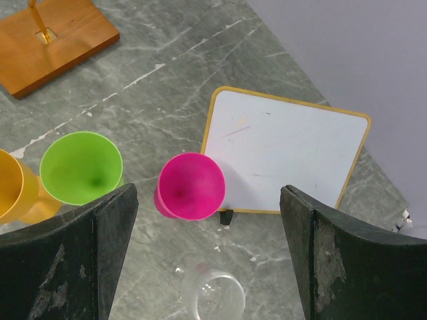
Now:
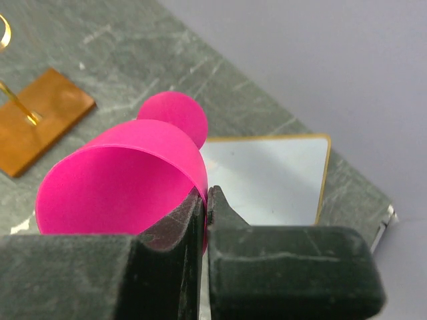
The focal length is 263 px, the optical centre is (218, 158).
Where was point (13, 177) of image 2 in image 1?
[14, 98]
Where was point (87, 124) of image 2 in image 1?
[106, 58]
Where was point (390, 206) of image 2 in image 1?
[406, 210]
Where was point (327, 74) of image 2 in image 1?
[380, 51]
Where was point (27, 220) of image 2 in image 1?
[23, 148]
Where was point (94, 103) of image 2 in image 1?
[118, 36]
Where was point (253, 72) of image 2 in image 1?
[292, 41]
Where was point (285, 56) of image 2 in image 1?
[335, 25]
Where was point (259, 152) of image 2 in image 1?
[296, 118]
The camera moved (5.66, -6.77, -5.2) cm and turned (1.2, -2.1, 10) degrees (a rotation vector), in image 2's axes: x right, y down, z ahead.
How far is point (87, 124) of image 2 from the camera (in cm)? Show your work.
In image 1: (106, 58)
Lens distortion: small
Corrected for the turn = (106, 58) rotated by (-1.2, 2.1, -10) degrees = (103, 85)
Shift in y = 85 - 124 = -39 px
Pixels from centre = 85 - 158 = -73 px
Depth = (focal length × move down - pixels from centre × move ahead) / shift = (263 × (-6.77) - (-73) × (-5.2)) / (-39) = (-1780.51 - 379.6) / (-39) = -2160.11 / (-39) = 55.4 cm
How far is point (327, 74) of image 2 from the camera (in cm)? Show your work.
In image 1: (380, 51)
Lens distortion: small
Corrected for the turn = (380, 51) rotated by (-1.2, 2.1, -10) degrees = (371, 27)
Shift in y = 27 - 74 = -47 px
Pixels from centre = 27 - 158 = -131 px
Depth = (focal length × move down - pixels from centre × move ahead) / shift = (263 × (-6.77) - (-131) × (-5.2)) / (-47) = (-1780.51 - 681.2) / (-47) = -2461.71 / (-47) = 52.4 cm
